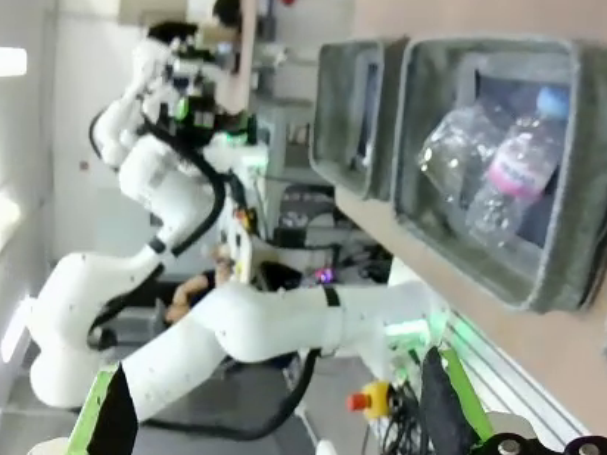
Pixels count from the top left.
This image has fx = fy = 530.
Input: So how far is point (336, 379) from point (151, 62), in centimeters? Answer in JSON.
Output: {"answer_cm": 223}
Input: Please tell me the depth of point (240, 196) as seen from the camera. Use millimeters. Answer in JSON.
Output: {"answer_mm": 2567}
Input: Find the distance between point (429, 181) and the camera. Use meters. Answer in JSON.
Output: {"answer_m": 0.65}
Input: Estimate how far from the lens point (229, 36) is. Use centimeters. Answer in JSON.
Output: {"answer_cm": 237}
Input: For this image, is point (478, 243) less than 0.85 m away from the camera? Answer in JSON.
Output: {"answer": true}
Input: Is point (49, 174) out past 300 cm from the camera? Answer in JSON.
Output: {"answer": true}
